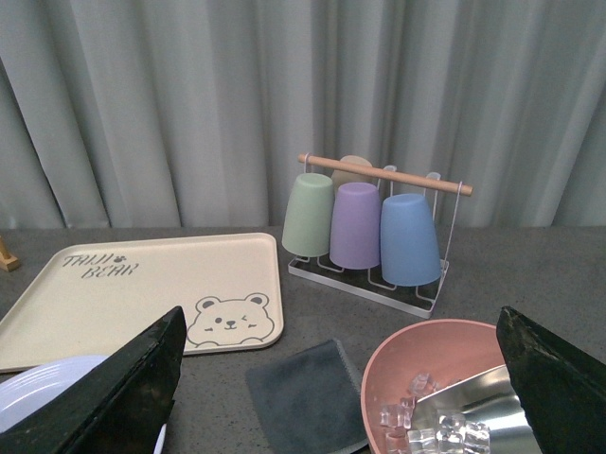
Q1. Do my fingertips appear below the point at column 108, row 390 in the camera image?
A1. no

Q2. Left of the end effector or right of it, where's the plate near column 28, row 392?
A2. left

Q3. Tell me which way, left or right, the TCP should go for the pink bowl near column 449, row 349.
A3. right

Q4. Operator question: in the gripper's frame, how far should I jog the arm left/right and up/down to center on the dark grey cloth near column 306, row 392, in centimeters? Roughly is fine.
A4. 1 centimeter left, then 29 centimeters down

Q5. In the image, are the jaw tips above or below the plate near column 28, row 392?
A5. above

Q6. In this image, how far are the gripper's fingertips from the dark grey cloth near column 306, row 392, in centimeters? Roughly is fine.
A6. 35 centimeters

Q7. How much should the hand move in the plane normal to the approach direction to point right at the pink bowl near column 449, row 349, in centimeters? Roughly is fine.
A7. 14 centimeters right, 23 centimeters down

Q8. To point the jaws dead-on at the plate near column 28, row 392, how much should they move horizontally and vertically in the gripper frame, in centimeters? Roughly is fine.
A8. 30 centimeters left, 28 centimeters down

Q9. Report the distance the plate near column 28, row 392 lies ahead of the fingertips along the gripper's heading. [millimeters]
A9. 181 millimeters

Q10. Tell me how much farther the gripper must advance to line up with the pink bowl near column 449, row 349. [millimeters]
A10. 200 millimeters

